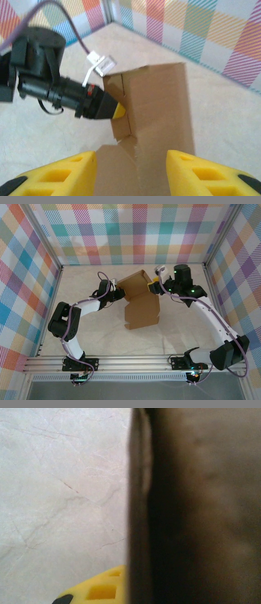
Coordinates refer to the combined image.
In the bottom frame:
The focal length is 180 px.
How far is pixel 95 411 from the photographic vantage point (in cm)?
23.1

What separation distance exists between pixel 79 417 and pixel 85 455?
0.048 m

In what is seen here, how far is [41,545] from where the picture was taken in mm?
154

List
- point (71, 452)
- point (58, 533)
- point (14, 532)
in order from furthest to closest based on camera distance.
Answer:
point (71, 452), point (58, 533), point (14, 532)

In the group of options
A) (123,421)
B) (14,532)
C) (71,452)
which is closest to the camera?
(14,532)

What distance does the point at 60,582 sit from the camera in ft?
0.517

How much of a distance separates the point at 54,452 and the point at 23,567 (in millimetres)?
111

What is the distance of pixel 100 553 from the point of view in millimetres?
191

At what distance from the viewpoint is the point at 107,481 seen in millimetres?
219

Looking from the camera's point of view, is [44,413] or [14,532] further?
[44,413]

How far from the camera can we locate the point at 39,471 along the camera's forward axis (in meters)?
0.167

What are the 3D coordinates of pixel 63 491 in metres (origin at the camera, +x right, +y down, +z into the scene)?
(-0.067, -0.014, 0.178)

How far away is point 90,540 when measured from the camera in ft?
0.612

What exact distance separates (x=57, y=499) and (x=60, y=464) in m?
0.038

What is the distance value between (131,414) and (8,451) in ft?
0.638

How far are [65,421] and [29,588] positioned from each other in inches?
6.67

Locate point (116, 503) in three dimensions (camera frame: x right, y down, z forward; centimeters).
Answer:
(-1.7, -0.2, 22.1)

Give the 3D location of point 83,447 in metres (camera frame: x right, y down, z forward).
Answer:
(-0.055, -0.068, 0.206)

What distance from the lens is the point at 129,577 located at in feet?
0.255

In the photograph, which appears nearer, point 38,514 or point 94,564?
point 38,514

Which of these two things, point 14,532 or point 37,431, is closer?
point 14,532

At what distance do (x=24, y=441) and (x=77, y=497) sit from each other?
0.230 ft

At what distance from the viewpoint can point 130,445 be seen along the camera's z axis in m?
0.266
